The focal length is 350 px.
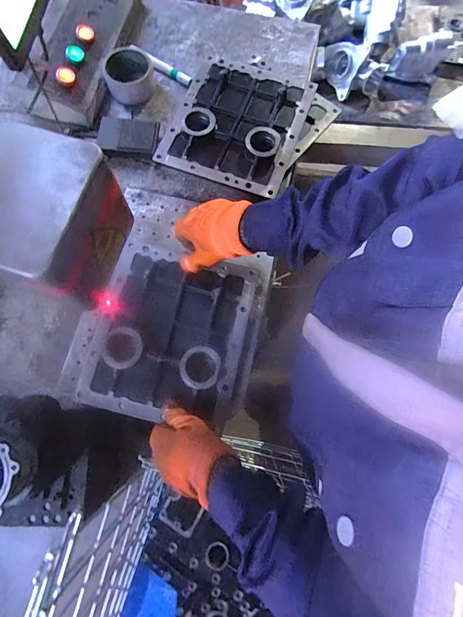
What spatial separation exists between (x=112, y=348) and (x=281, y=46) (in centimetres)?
66.2

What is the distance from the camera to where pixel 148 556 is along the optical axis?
0.884 meters

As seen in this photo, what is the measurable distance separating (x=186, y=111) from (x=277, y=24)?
31.0cm

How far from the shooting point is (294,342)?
3.751 ft

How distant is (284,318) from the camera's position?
44.47 inches

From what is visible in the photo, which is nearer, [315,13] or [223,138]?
[223,138]

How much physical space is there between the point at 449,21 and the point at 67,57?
3.773 feet

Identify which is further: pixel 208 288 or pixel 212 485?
pixel 208 288

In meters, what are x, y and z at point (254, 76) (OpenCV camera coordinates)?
(0.041, -0.414, 0.605)

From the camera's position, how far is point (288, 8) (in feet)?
2.973

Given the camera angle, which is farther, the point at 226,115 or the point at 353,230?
the point at 226,115

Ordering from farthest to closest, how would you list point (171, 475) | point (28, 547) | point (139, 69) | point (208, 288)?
point (28, 547)
point (139, 69)
point (208, 288)
point (171, 475)

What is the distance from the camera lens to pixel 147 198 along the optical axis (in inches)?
22.79

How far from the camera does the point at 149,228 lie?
561 mm

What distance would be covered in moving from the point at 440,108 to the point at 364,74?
249 mm

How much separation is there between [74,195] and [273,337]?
3.171 ft

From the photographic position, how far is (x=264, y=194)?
0.544m

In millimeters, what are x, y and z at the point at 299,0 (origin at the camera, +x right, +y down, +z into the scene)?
(183, -827, 903)

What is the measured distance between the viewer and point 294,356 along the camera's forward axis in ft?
3.765

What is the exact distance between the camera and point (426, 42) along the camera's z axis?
93.6cm

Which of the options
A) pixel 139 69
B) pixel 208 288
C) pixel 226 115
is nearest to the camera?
pixel 208 288

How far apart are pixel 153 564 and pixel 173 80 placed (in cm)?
109.4

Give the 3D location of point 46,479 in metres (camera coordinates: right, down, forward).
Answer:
(-0.444, 0.408, 0.852)
